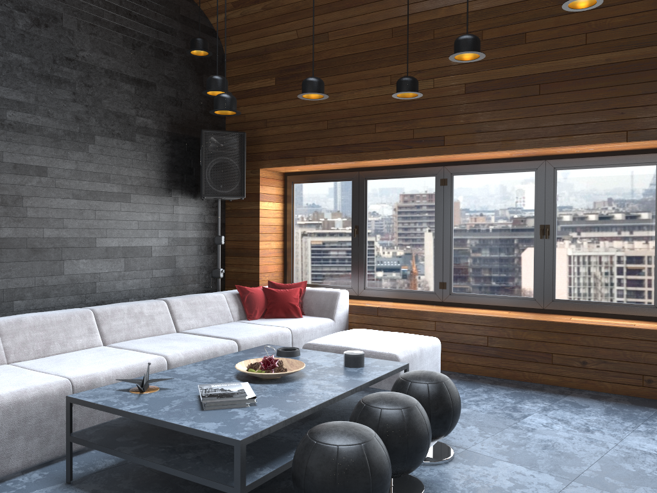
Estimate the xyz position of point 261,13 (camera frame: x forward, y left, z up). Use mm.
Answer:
(5978, 704, 2431)

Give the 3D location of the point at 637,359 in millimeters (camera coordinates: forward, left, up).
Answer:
(4361, -2368, -877)

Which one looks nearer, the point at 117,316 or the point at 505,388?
the point at 117,316

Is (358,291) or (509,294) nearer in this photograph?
(509,294)

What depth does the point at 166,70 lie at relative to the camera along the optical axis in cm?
579

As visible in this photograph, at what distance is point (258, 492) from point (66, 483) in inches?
37.8

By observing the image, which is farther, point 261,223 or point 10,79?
point 261,223

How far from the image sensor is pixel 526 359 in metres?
4.80

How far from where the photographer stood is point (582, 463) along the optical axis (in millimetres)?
3077

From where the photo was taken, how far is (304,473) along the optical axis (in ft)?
7.09

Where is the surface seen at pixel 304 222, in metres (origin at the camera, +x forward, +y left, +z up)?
(6.55, 0.28, 0.26)

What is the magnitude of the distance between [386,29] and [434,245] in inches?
84.6

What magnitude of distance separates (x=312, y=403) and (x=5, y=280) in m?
3.04

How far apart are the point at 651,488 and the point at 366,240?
3742mm

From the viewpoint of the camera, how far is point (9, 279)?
447 cm

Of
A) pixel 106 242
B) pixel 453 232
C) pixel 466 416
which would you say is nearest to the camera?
pixel 466 416

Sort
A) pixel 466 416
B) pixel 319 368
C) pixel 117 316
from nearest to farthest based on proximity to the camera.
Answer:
pixel 319 368, pixel 466 416, pixel 117 316

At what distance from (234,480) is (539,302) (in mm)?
3748

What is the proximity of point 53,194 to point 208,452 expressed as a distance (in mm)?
3117

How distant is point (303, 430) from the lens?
2.88 metres

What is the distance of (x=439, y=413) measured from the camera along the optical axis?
301 centimetres

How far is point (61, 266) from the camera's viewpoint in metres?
4.84

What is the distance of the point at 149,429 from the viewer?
2877 mm
